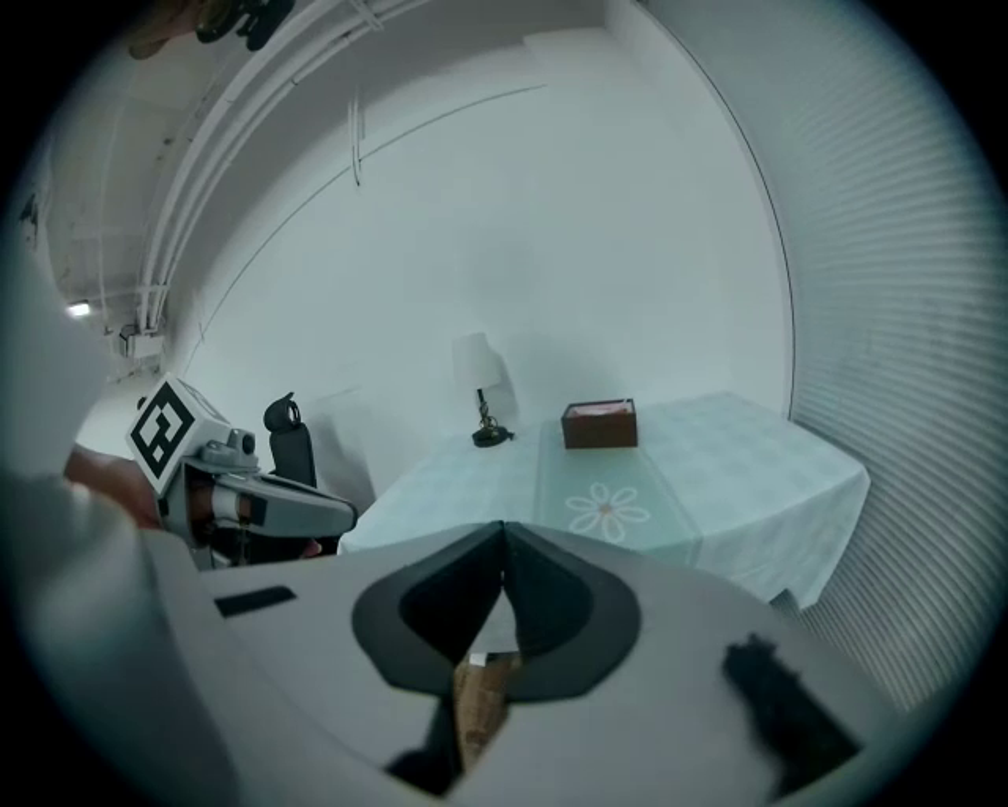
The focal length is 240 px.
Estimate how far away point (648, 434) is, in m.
0.622
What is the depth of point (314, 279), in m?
0.928
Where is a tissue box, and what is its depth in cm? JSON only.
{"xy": [602, 423], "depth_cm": 59.6}
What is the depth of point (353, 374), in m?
1.013
